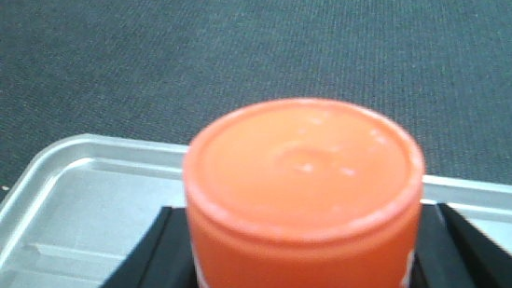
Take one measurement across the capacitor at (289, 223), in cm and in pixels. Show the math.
Actual span ≈ 4.1 cm
Endpoints: (188, 223), (417, 223)
Span in pixels = 417 - 188 = 229 px
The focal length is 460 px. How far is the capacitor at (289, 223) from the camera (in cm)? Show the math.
Distance = focal length · actual span / span in pixels = 460 · 4.1 / 229 = 8.2 cm
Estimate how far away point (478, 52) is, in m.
0.255
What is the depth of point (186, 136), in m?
0.203
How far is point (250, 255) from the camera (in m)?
0.078
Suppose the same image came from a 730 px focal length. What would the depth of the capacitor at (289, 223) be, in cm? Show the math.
Distance = focal length · actual span / span in pixels = 730 · 4.1 / 229 = 13.1 cm
